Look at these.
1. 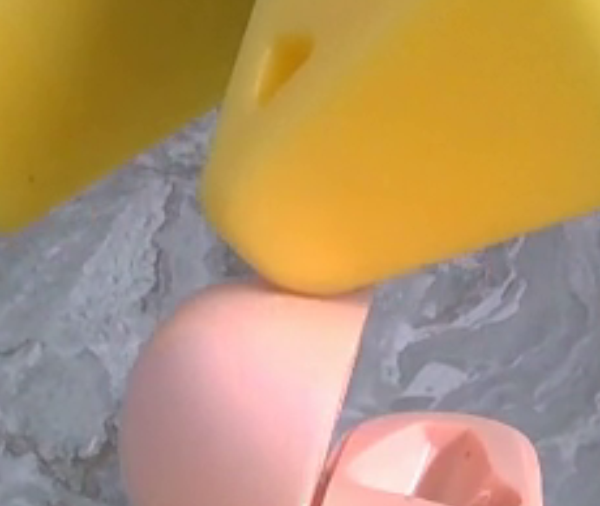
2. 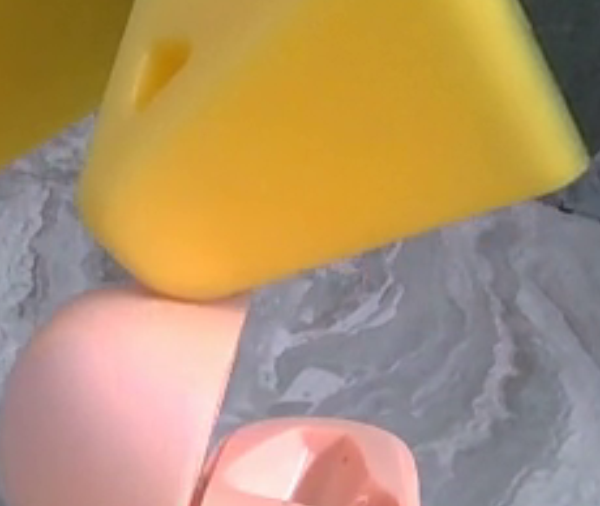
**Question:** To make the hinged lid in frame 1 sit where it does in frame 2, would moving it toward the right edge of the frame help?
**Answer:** no

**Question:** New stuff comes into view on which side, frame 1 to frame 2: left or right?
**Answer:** right

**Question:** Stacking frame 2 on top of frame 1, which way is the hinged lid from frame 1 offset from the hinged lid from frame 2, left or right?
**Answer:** right

